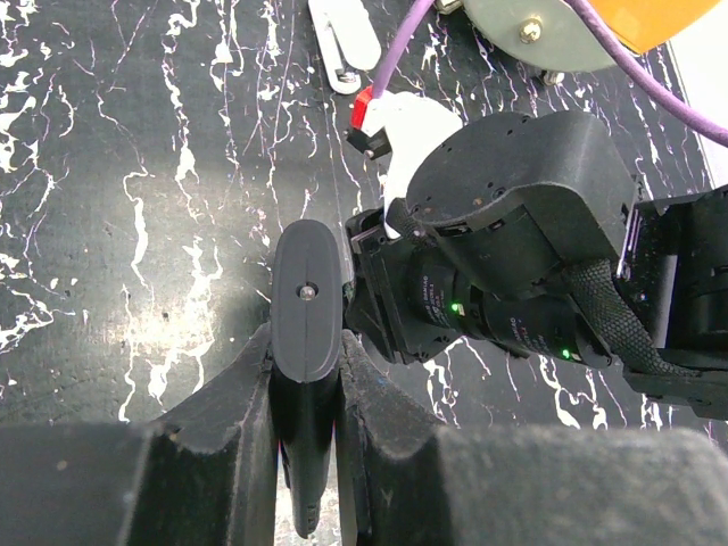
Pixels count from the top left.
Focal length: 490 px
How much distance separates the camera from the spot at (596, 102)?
64.7cm
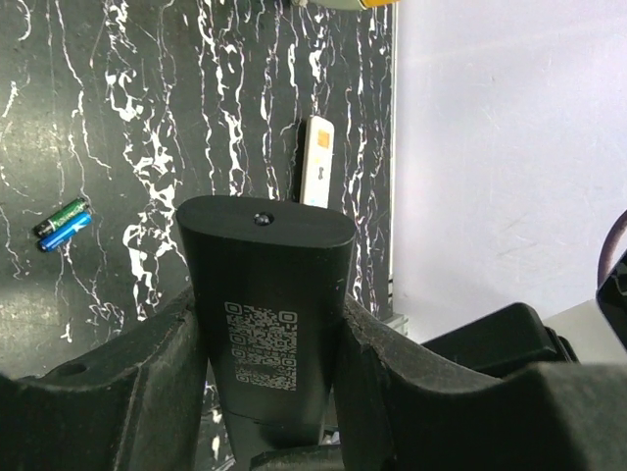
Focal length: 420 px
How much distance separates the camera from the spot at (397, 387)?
6.8cm
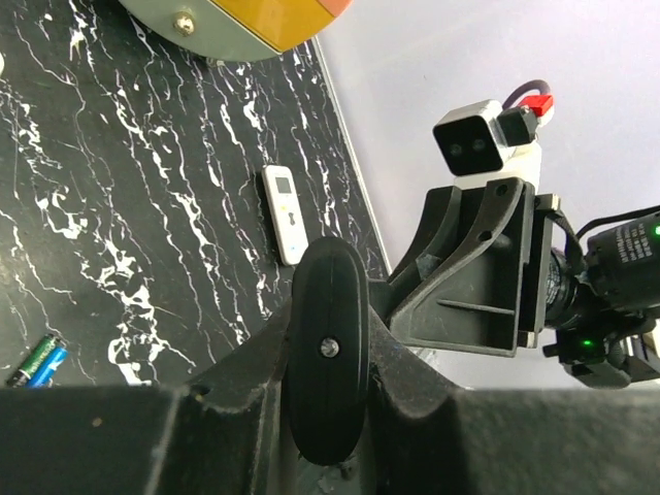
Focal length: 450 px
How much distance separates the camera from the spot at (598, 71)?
64.5cm
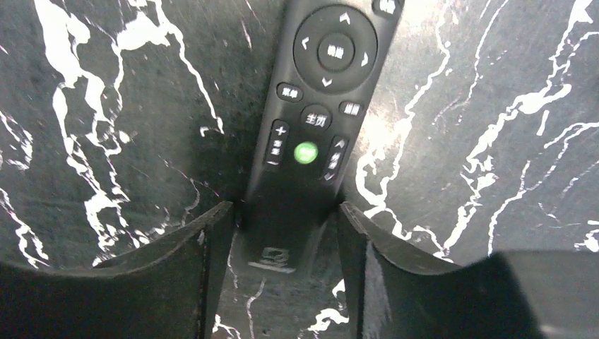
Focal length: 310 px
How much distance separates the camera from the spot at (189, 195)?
14.9cm
